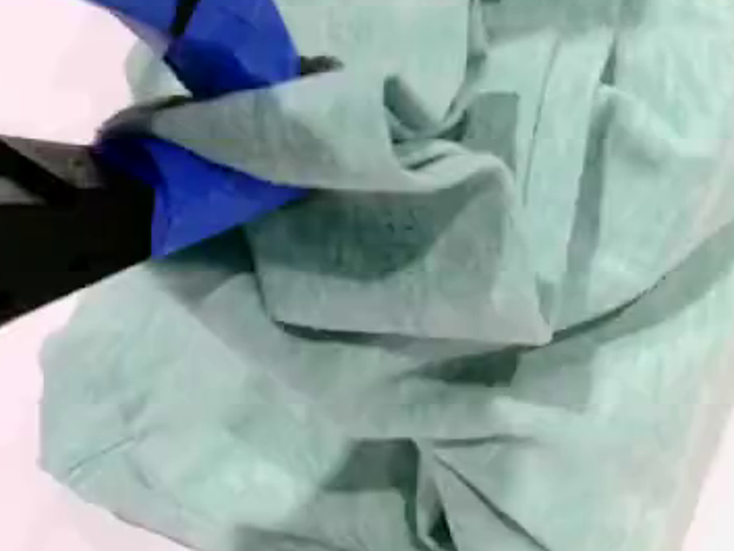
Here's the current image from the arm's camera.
depth of the point at x=9, y=549: 23 centimetres
measured distance the point at x=30, y=92 to the point at x=9, y=549: 13 centimetres
camera-to-point at x=30, y=92 distance: 24 centimetres
the point at x=30, y=494 camera distance: 22 centimetres
camera range to the point at x=11, y=48: 25 centimetres
